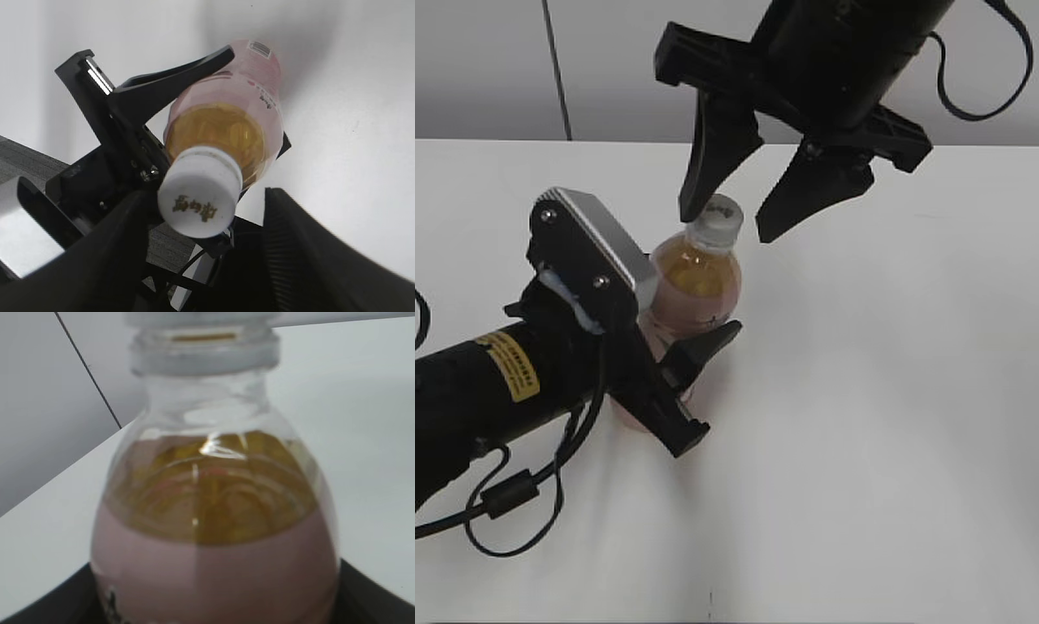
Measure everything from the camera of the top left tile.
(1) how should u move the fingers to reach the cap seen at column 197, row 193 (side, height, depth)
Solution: Left 3 millimeters, up 15 millimeters, back 11 millimeters
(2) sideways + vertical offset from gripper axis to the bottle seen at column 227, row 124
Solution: Right 10 millimeters, up 27 millimeters
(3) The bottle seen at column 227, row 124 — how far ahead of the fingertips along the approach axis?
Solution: 22 millimeters
